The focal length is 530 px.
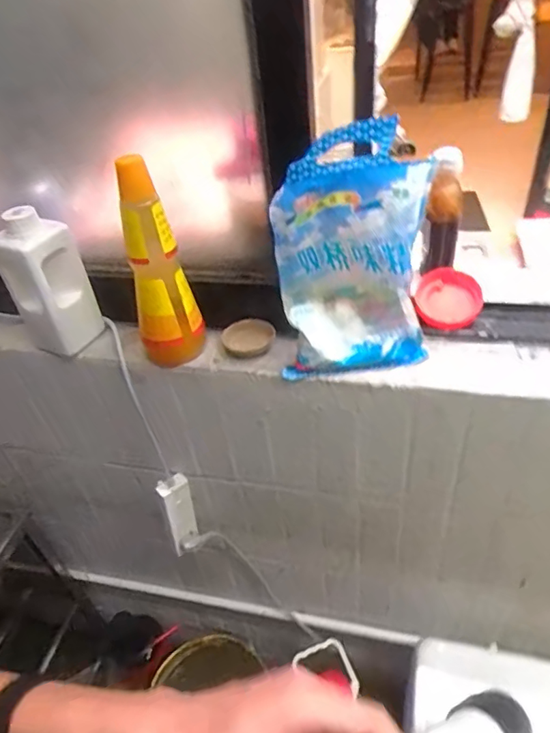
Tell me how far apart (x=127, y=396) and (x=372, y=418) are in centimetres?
38.7

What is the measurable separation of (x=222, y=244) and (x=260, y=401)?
29.4cm

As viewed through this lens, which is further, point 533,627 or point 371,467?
point 533,627

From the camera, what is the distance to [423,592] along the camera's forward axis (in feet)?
3.293

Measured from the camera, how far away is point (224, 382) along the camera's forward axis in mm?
750

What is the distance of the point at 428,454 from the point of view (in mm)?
759

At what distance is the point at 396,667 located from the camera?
4.237ft

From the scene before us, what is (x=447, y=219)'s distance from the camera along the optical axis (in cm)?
72.9

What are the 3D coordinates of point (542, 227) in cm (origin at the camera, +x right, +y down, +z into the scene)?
(75.1, -38.9, 147.7)

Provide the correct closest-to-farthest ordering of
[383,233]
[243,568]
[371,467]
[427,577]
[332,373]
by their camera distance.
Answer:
[383,233]
[332,373]
[371,467]
[427,577]
[243,568]

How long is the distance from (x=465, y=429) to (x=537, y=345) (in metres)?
0.148

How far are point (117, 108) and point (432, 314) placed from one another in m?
0.577

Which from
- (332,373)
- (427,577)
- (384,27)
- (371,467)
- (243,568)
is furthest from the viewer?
(384,27)

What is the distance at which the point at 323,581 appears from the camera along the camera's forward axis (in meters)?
1.067

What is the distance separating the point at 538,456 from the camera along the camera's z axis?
700mm

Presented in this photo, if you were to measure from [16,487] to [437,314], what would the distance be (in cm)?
91.8

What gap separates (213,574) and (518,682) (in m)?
0.623

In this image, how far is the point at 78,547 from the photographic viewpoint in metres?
1.242

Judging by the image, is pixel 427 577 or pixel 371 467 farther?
pixel 427 577

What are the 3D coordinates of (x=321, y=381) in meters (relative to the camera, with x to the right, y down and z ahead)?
(0.061, 0.020, 0.703)

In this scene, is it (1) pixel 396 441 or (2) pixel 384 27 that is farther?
(2) pixel 384 27

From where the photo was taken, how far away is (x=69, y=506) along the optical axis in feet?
3.688

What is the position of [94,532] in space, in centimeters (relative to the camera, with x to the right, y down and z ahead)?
(-40.4, 37.1, 118.0)
